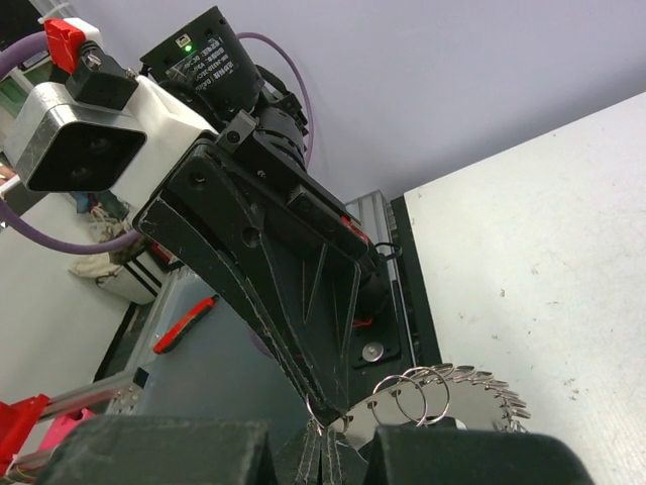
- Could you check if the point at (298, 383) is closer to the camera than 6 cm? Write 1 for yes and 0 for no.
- 0
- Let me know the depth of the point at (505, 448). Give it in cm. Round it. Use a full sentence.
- In this image, the depth of the point at (505, 448) is roughly 4 cm.
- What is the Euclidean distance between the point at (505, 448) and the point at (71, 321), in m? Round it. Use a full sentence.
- The Euclidean distance from the point at (505, 448) to the point at (71, 321) measures 3.02 m.
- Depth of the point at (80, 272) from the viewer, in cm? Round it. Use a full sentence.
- The z-distance from the camera to the point at (80, 272) is 268 cm.
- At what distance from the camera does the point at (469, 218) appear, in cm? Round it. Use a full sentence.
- The point at (469, 218) is at a depth of 61 cm.
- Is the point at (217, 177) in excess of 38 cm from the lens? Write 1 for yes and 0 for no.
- 0
